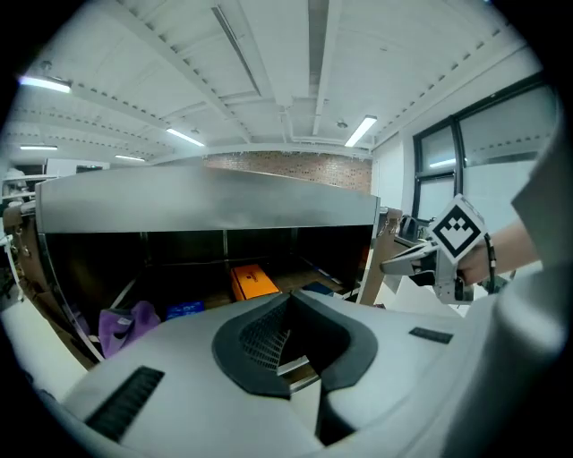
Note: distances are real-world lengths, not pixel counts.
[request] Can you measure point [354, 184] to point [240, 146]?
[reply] ~3.35 metres
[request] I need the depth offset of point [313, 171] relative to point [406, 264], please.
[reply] 3.24 metres farther.
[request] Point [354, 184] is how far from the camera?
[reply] Close to 3.40 metres.
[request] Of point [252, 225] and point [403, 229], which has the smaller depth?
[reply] I'd say point [252, 225].
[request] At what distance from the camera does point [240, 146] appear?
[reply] Roughly 3.33 metres from the viewpoint.
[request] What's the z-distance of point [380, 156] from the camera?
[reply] Point [380, 156] sits about 2.81 metres away.
